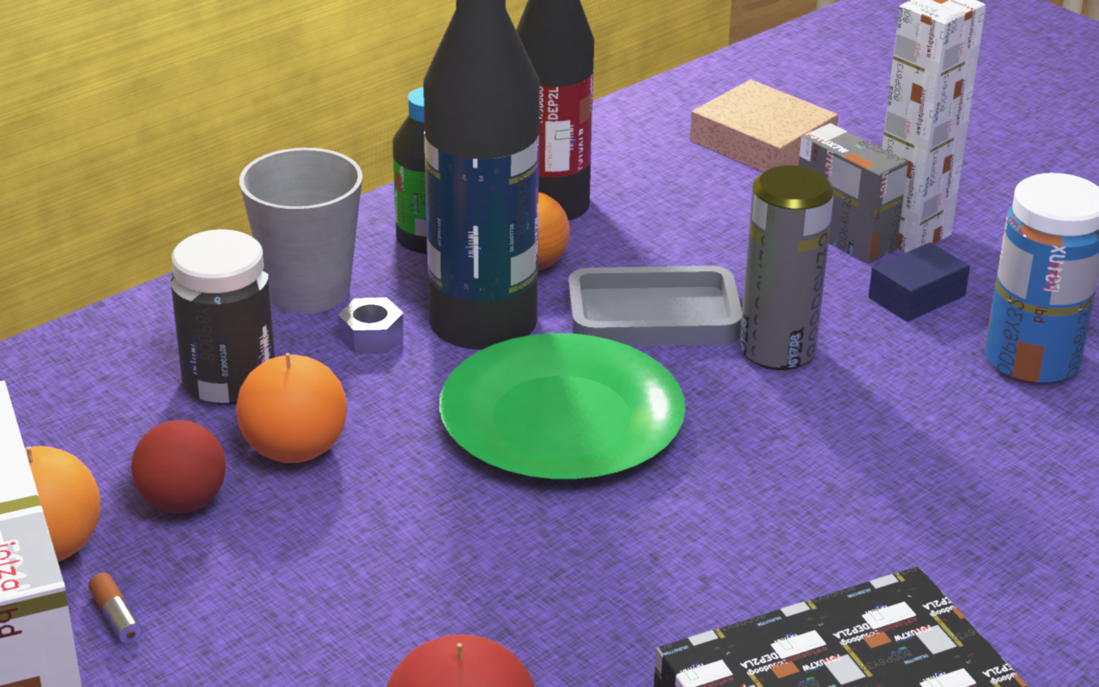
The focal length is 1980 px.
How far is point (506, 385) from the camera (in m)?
1.318
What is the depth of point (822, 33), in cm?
178.0
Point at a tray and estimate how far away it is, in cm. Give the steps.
Pixel: (656, 305)
Opposite edges: (569, 307), (739, 304)
Apparent span = sqrt((739 - 569)**2 + (307 - 304)**2) = 170 px
True span ~ 11.9 cm
Distance from the camera = focal length * true span / apparent span = 1980 * 11.9 / 170 = 138.6 cm
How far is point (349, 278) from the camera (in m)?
1.404
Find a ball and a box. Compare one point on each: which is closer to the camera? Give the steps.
Ball: at (178, 466), depth ~ 117.6 cm
Box: at (859, 190), depth ~ 143.7 cm
Comparison: 117.6 < 143.7
Closer to the camera: ball
